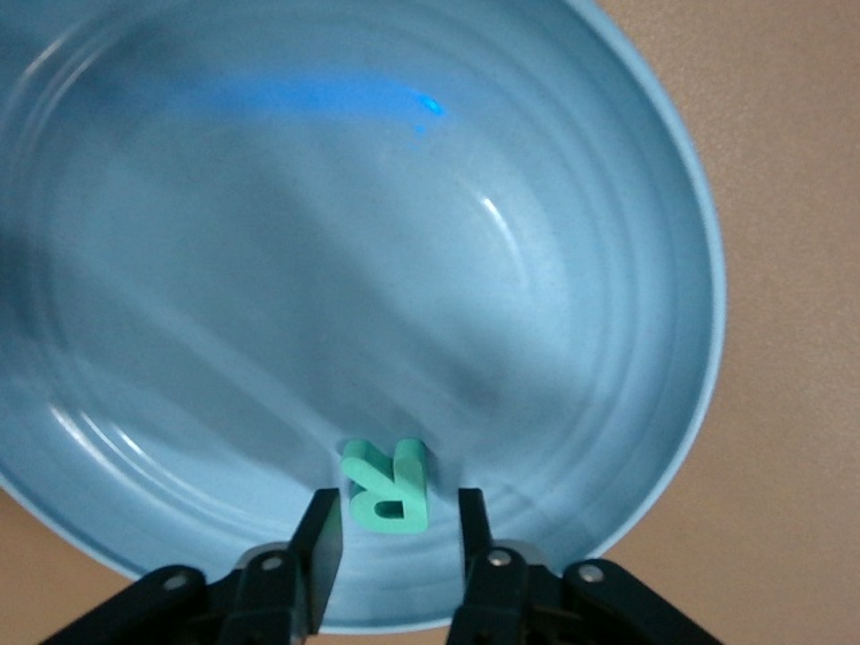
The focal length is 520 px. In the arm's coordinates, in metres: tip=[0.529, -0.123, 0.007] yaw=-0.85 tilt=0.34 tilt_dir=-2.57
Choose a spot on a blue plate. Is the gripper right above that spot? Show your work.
Blue plate: pixel (303, 227)
Where the gripper would land: (398, 513)
Gap right in the picture ≈ -0.021 m
Gap up in the picture ≈ 0.091 m
Picture right, in the arm's axes = (cos(yaw), sin(yaw)) = (cos(-0.85), sin(-0.85)) = (0.660, -0.751)
Picture up, in the arm's axes = (-sin(yaw), cos(yaw)) = (0.751, 0.660)
Move = gap right * picture right + gap up * picture up = -0.021 * (0.660, -0.751) + 0.091 * (0.751, 0.660) = (0.054, 0.076) m
New position = tip + move = (0.529, -0.123) + (0.054, 0.076) = (0.583, -0.047) m
Length of the move = sqrt(0.054^2 + 0.076^2) = 0.093 m
Lined up (within 0.02 m)? 0.093 >= 0.02, so no
